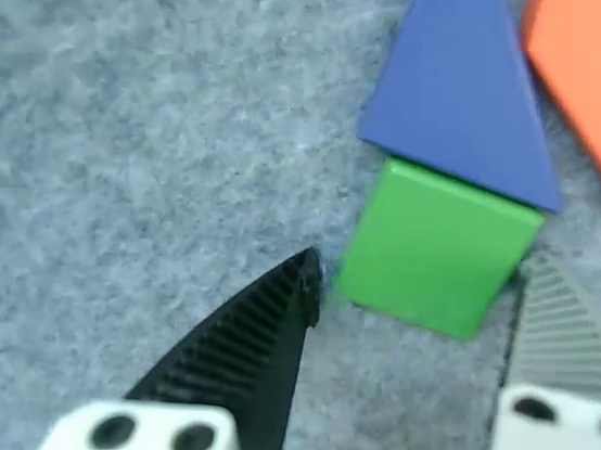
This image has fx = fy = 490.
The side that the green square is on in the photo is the right.
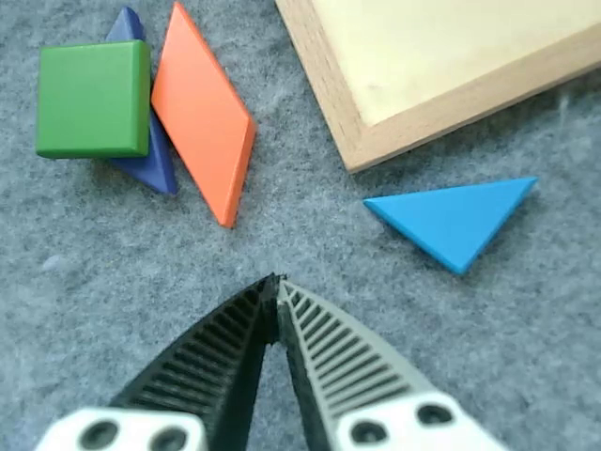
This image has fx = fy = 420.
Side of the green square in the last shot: left.
